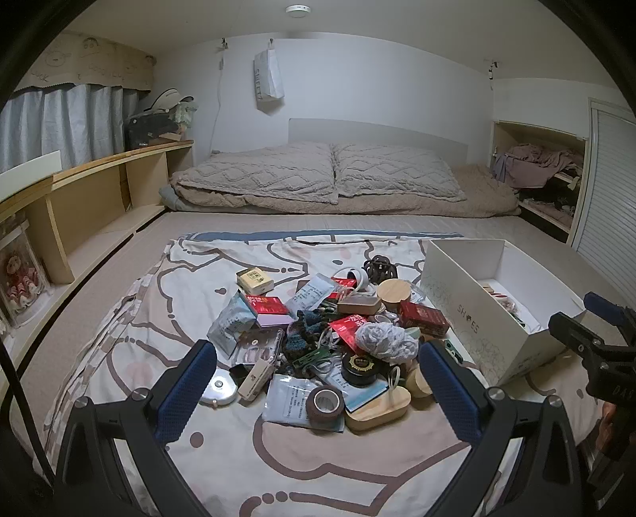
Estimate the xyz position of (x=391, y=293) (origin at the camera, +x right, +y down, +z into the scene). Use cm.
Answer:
(13.5, 3.5, 42.6)

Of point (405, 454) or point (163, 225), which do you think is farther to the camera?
point (163, 225)

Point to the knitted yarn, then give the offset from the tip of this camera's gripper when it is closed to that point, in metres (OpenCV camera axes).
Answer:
(386, 338), offset (0.091, 0.050, 0.173)

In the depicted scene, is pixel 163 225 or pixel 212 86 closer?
pixel 163 225

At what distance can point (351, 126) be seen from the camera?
1187 millimetres

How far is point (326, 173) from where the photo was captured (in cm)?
102.1

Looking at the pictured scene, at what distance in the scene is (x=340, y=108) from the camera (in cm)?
112.4

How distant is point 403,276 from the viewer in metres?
0.527

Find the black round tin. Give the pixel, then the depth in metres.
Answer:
(360, 368), 0.290 metres

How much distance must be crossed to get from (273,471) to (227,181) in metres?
0.992

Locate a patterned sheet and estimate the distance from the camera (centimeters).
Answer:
(191, 286), 48.3 centimeters

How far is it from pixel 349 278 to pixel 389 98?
1.259 m

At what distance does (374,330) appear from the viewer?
306 mm

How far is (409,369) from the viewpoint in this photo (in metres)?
0.300

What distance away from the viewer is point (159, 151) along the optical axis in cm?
82.0

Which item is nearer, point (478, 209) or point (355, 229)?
point (355, 229)

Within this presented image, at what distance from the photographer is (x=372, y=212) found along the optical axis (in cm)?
104.6

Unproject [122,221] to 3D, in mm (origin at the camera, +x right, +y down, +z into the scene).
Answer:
(-802, -216, 763)

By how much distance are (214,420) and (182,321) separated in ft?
0.690

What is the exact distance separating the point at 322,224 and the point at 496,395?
865 millimetres
